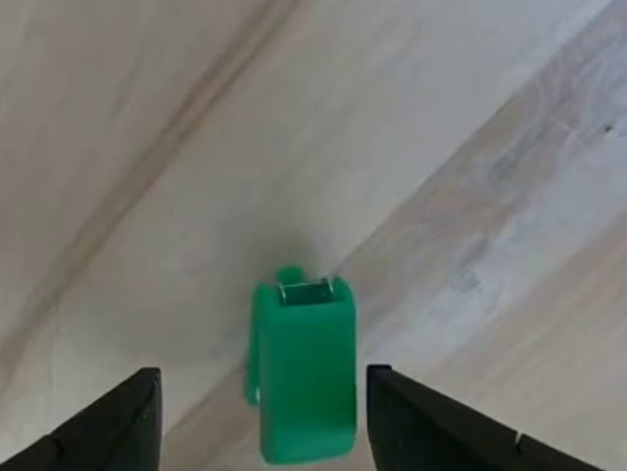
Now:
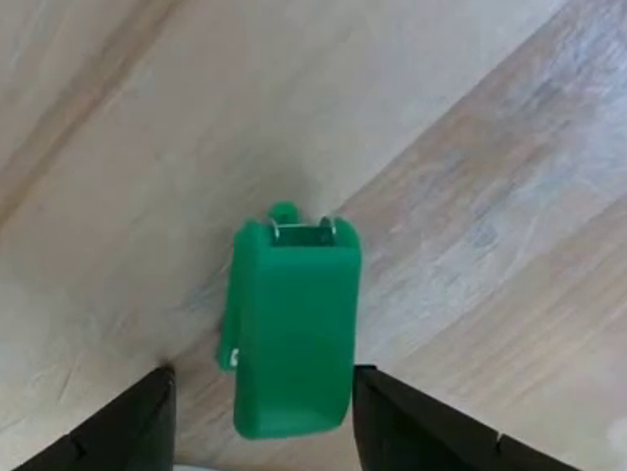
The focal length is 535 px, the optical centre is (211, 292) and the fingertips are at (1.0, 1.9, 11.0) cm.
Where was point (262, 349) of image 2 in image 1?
[277, 390]
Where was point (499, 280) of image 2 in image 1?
[488, 318]
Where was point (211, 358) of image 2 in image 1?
[238, 394]
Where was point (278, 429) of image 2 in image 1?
[301, 455]
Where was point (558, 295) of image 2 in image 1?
[545, 329]
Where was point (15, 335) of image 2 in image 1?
[72, 382]
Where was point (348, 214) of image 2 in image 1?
[345, 272]
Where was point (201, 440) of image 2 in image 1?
[233, 466]
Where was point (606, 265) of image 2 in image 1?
[586, 301]
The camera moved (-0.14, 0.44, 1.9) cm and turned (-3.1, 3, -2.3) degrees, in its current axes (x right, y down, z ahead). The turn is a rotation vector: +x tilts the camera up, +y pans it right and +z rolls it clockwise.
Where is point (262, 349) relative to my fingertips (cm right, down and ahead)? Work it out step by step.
Match in image 1: (277, 390)
Lens distortion: small
With the camera's turn undone = (277, 390) rotated by (3.1, -3, 2.3) degrees = (245, 362)
Parallax in x = 245 − 262 = -17 px
Pixels from centre = 245 − 211 = 34 px
Depth = (focal length × move right − pixels from centre × move ahead) ÷ parallax = (535 × (-0.14) − 34 × 1.9) ÷ (-17) = (-74.9 − 64.6) ÷ (-17) = -139.5 ÷ (-17) = 8.2 cm
Right of the camera = (x − centre x) × depth ÷ focal length = (262 − 211) × 8.2 ÷ 535 = 0.8 cm
Down from the camera = (y − centre y) × depth ÷ focal length = (349 − 292) × 8.2 ÷ 535 = 0.9 cm
From the fingertips = (right, down, depth) − fingertips = (0.8, 0.9, 8.2) − (1.0, 1.9, 11.0) = (-0.2, -1.0, -2.8) cm
Between the fingers? no
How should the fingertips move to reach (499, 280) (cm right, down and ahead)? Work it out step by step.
Match in image 1: (488, 318)
Lens distortion: small
With the camera's turn undone = (488, 318) rotated by (3.1, -3, 2.3) degrees = (452, 299)
Parallax in x = 452 − 499 = -47 px
Pixels from centre = 452 − 211 = 241 px
Depth = (focal length × move right − pixels from centre × move ahead) ÷ parallax = (535 × (-0.14) − 241 × 1.9) ÷ (-47) = (-74.9 − 457.9) ÷ (-47) = -532.8 ÷ (-47) = 11.3 cm
Right of the camera = (x − centre x) × depth ÷ focal length = (499 − 211) × 11.3 ÷ 535 = 6.1 cm
Down from the camera = (y − centre y) × depth ÷ focal length = (280 − 292) × 11.3 ÷ 535 = -0.3 cm
From the fingertips = (right, down, depth) − fingertips = (6.1, -0.3, 11.3) − (1.0, 1.9, 11.0) = (5.1, -2.2, 0.3) cm
Between the fingers? no
